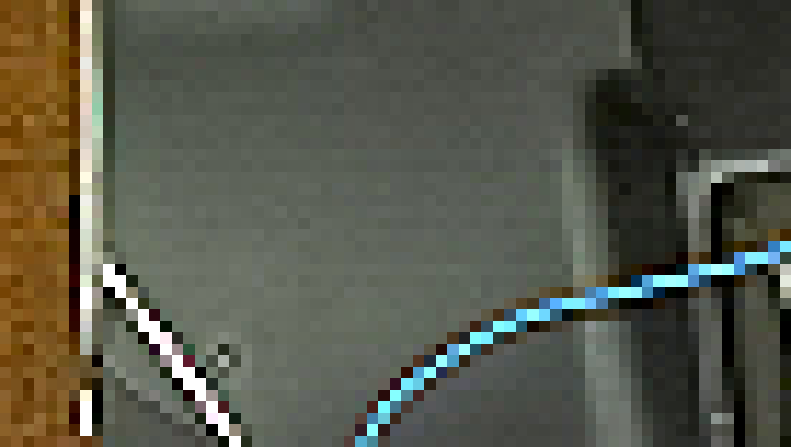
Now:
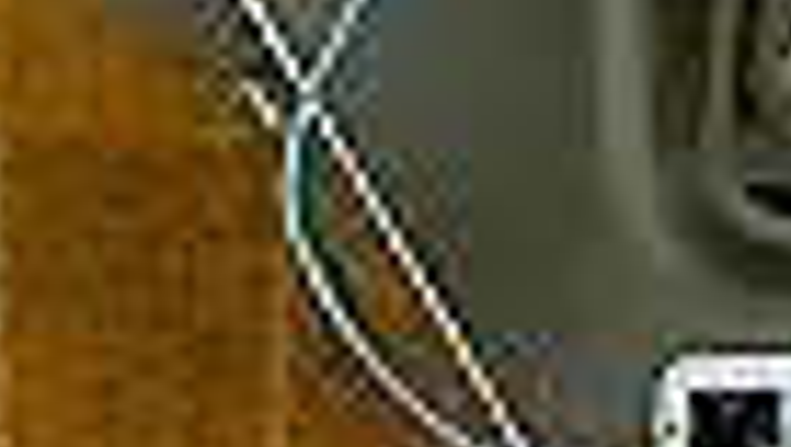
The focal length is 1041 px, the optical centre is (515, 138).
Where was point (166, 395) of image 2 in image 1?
out of view
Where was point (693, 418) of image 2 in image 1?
out of view
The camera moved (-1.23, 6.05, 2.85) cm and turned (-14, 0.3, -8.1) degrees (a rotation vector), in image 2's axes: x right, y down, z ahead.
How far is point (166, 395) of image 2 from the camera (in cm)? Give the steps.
Same point in image 1: out of view, so can't triangulate
Depth by eye ≈ 69.8 cm
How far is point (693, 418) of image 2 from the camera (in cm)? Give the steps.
Same point in image 1: out of view, so can't triangulate
Depth by eye ≈ 40.4 cm
